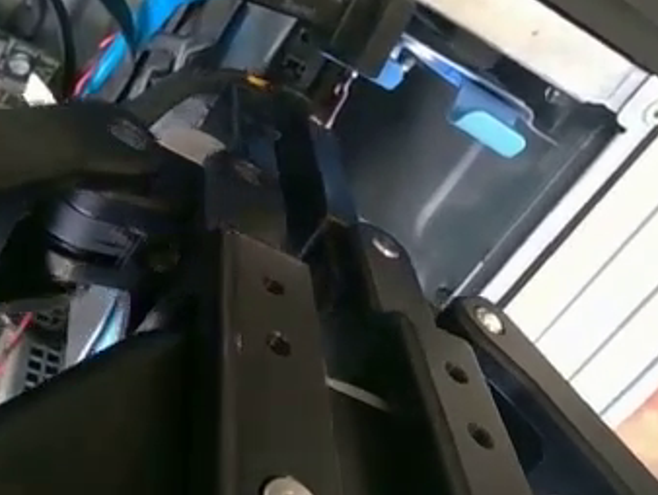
Determine whether pixel (530, 39) is located at a distance greater than 6cm from the camera. Return JSON. -> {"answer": true}
Out of pixel (557, 12) and pixel (203, 359), which is closer in? Return JSON. -> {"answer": "pixel (203, 359)"}
In three-dimensional space, how far apart are pixel (530, 39) and pixel (203, 359)? Use cm. Return JSON. -> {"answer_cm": 9.0}
How much farther than pixel (322, 227) is pixel (512, 215) from the camera? Use cm. Return JSON. -> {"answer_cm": 5.3}
How much distance separates the camera from pixel (604, 281)? Use cm. Return JSON. -> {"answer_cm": 42.6}
Please report the distance between the lens and pixel (361, 388). Use cm. Return JSON. -> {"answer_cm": 10.2}
Could you work out the distance between pixel (512, 215) and pixel (604, 281)? Use cm. Return JSON. -> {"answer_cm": 26.8}
